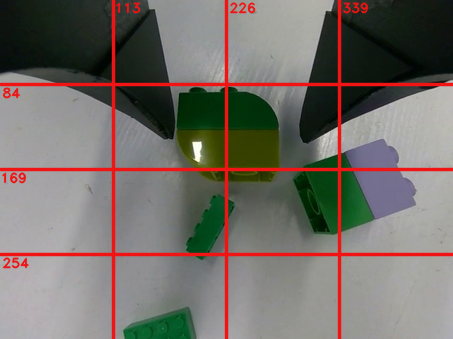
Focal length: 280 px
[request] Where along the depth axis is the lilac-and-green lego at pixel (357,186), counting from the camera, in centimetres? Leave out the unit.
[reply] 11.8
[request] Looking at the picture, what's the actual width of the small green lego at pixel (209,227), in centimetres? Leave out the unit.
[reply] 1.1
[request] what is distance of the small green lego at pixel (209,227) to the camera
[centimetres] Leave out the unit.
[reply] 13.5
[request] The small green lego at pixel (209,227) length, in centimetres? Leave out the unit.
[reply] 3.2
